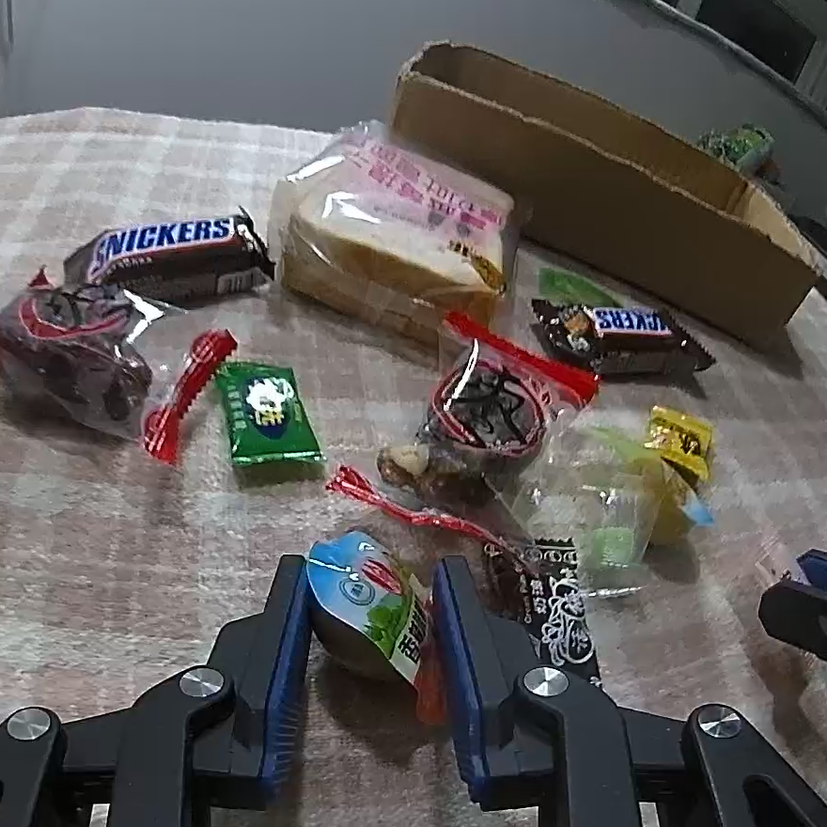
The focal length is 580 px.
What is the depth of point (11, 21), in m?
0.479
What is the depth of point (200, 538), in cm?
13.4
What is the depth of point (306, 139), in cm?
31.5
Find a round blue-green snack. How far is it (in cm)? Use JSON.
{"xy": [371, 617], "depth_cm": 10.5}
